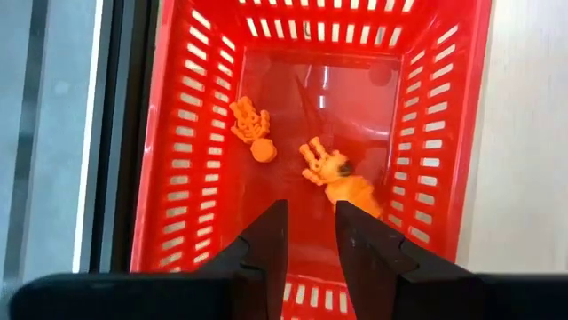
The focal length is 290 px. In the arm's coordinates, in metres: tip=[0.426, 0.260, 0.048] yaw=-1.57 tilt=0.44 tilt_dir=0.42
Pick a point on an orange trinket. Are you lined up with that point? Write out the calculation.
Orange trinket: pixel (342, 180)
Spot straight below the gripper: (321, 203)
Error right in the image ≈ 0.011 m
Error up in the image ≈ 0.011 m
Image right, in the arm's axes = (cos(yaw), sin(yaw)) = (cos(-1.57), sin(-1.57)) = (0.001, -1.000)
Image up, in the arm's axes = (-sin(yaw), cos(yaw)) = (1.000, 0.001)
Move = error right × image right + error up × image up = 0.011 × (0.001, -1.000) + 0.011 × (1.000, 0.001) = (0.011, -0.011) m
New position = tip + move = (0.426, 0.260) + (0.011, -0.011) = (0.437, 0.249) m
Distance to move = √(0.011² + (-0.011)²) = 0.016 m
Lined up (within 0.02 m)? 0.016 < 0.02, so yes
